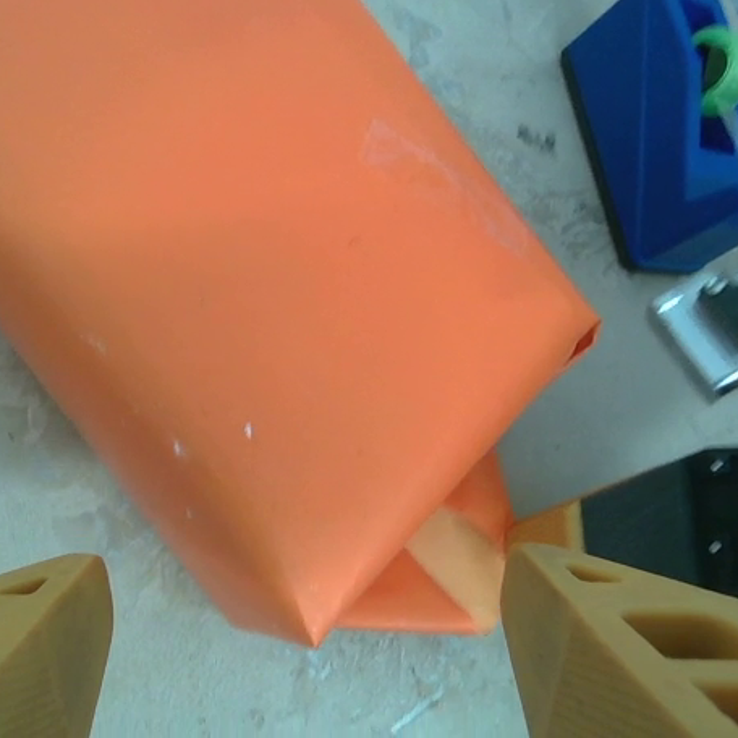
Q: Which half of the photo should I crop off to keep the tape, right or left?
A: Left.
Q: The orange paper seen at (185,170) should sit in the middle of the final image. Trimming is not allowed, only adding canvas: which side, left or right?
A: Left.
